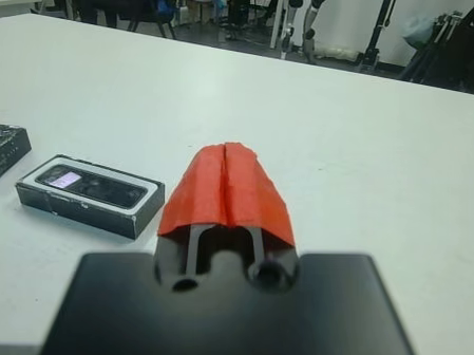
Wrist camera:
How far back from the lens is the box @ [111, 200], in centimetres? Approximately 24.2 cm
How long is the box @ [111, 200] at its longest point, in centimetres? Approximately 11.1 cm
